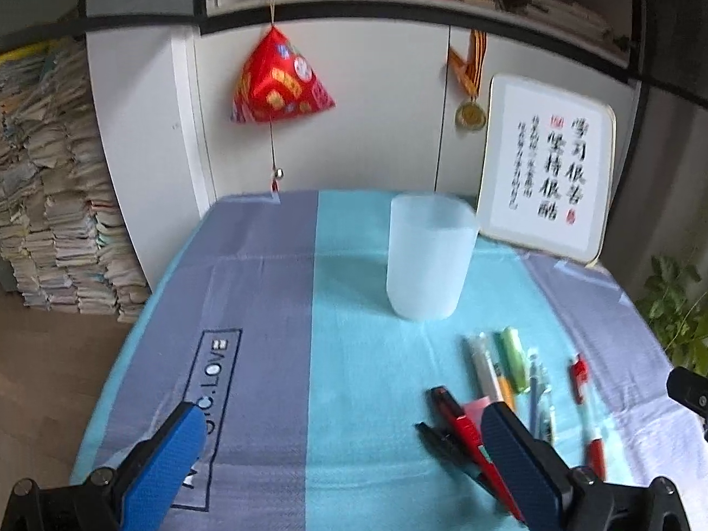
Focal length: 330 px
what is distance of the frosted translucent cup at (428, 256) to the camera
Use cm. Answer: Roughly 24.8 cm
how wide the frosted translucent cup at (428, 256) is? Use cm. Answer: Roughly 6.9 cm
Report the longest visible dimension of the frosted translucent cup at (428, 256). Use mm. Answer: Roughly 114 mm
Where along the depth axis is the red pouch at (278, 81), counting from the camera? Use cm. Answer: Roughly 43.7 cm
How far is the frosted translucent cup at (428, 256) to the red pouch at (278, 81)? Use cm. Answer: Roughly 41.7 cm
